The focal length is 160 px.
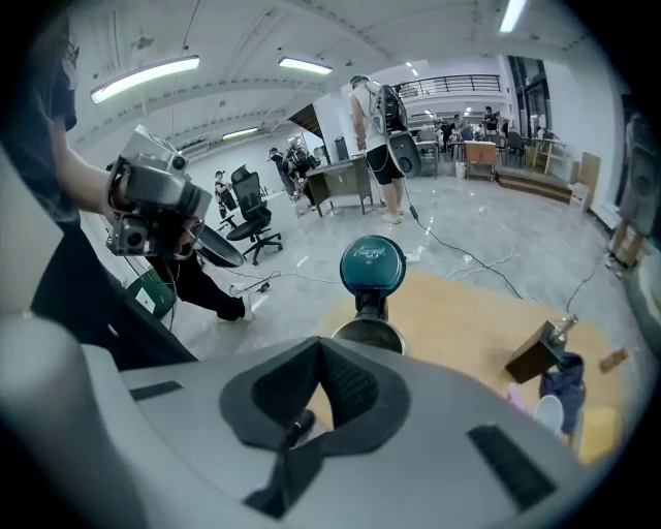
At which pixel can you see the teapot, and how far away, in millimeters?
(367,334), 198 millimeters

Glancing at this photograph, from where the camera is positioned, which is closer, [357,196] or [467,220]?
[467,220]

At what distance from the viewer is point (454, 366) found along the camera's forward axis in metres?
0.248

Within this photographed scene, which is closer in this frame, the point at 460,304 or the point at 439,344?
the point at 439,344

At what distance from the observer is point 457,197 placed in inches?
69.60

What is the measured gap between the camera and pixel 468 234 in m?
1.180

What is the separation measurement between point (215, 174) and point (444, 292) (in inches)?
220.05

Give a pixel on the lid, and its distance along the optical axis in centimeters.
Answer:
(372, 263), 20.3 centimeters

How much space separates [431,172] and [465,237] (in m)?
2.692

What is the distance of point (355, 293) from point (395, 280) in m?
0.057

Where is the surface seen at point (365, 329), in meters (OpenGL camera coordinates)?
(0.055, -0.088, -0.200)

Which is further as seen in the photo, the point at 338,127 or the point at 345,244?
the point at 338,127

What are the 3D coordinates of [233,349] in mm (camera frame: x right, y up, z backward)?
(-677, -635, -980)

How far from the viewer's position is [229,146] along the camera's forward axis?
3605 millimetres

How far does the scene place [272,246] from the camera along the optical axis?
2208mm

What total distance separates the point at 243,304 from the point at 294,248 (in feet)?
3.170

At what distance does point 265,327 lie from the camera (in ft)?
3.586

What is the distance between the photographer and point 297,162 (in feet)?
8.084

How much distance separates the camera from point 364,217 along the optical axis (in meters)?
2.055
